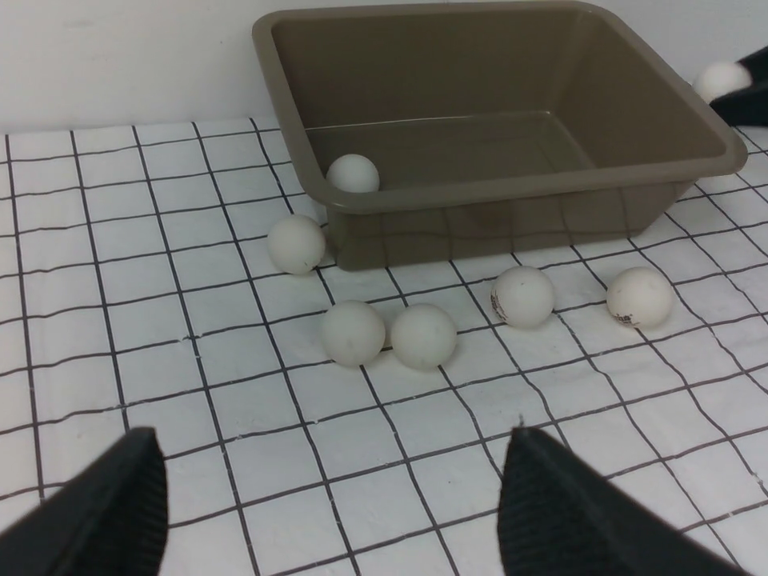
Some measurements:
Between the box at (x=538, y=137) and the table tennis ball at (x=525, y=289), the distance is 23.2cm.
The table tennis ball at (x=525, y=289) measures 4.0cm across.
Between the box at (x=538, y=137) and the table tennis ball at (x=525, y=289), the nearer to the camera turns out to be the table tennis ball.
